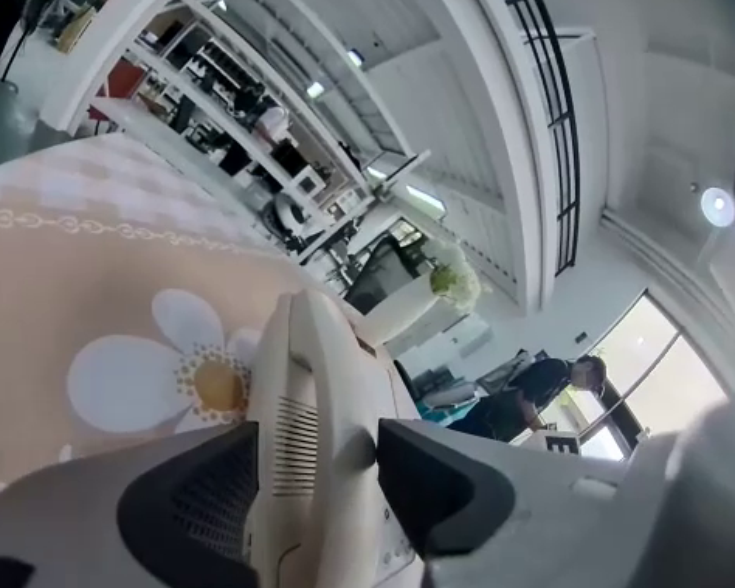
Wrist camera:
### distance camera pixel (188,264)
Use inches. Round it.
approximately 7 in

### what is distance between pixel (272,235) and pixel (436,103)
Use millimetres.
approximately 2414 mm

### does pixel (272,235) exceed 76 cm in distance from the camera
yes

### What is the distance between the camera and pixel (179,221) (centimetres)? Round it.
approximately 20 cm

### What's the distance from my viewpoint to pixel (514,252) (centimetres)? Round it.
approximately 275 cm

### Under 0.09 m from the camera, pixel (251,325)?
no

